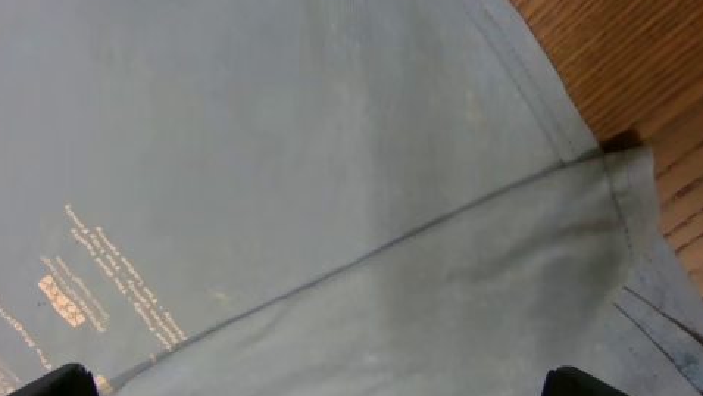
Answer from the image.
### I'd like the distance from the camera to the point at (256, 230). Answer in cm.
Estimated at 25.2 cm.

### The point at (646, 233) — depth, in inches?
I'd estimate 7.9 in.

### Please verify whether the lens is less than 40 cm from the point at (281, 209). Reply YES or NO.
YES

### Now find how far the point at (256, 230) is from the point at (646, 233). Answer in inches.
It's about 7.0 in.

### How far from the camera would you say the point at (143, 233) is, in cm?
Roughly 27.4 cm from the viewpoint.

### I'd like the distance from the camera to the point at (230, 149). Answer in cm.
About 24.2 cm.

